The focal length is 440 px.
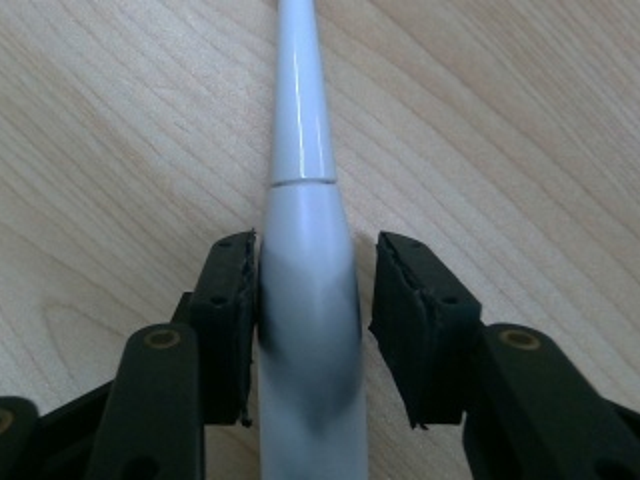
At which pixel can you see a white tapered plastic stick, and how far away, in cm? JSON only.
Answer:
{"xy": [303, 129], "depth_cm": 8.6}

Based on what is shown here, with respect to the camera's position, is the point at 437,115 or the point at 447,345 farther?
the point at 437,115

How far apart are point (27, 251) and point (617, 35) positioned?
0.552 feet

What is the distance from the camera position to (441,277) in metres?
0.078

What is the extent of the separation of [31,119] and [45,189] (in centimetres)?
1.9

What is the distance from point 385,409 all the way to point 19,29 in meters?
0.138

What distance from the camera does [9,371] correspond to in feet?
0.341

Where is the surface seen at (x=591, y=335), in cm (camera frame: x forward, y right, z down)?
(12.5, 7.3, 2.6)

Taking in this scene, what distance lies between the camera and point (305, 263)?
84mm

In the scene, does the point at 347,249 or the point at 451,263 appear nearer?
the point at 347,249

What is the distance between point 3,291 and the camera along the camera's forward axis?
0.104 meters

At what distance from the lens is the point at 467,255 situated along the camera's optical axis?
12.0cm

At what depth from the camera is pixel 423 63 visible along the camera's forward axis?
119 mm

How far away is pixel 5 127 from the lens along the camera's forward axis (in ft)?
0.344

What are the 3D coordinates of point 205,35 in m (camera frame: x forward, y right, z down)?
(0.112, -0.030, -0.054)

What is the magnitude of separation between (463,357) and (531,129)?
7.8 cm

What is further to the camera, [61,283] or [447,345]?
[61,283]

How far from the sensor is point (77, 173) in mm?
107
